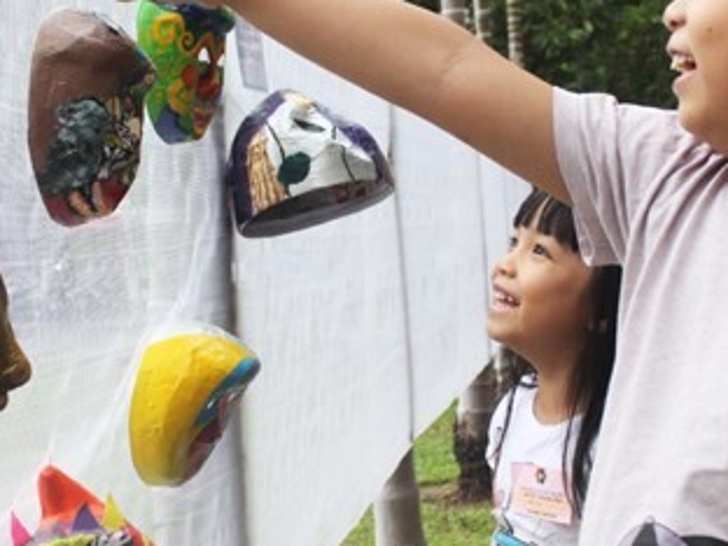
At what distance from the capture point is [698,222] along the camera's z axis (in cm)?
125

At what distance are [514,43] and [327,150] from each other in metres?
7.44

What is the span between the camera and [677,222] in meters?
1.27

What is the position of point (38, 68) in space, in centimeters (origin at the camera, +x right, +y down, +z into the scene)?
(-32, -20, 139)

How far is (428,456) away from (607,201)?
6207 millimetres

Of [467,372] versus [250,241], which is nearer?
[250,241]

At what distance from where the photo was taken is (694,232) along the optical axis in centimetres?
125

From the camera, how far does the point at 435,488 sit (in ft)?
21.1

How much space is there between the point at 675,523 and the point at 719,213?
27 centimetres

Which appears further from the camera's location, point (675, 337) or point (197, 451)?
point (197, 451)

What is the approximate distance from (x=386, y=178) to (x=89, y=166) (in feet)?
2.05

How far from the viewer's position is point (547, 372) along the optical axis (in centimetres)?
213

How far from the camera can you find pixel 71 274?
4.91 ft

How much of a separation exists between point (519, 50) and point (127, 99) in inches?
319

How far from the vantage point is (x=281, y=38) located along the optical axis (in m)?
1.28

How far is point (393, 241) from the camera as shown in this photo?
139 inches

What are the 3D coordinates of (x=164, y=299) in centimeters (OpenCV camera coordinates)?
(-25, 3, 177)

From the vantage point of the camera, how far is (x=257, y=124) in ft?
6.05

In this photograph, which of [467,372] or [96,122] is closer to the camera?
[96,122]

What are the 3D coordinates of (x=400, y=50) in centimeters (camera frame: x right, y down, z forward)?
(3, -19, 125)

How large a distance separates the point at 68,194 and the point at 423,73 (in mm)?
397

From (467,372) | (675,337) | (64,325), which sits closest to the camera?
(675,337)

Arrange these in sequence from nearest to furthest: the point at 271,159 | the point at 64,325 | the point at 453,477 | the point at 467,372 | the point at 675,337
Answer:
the point at 675,337, the point at 64,325, the point at 271,159, the point at 467,372, the point at 453,477
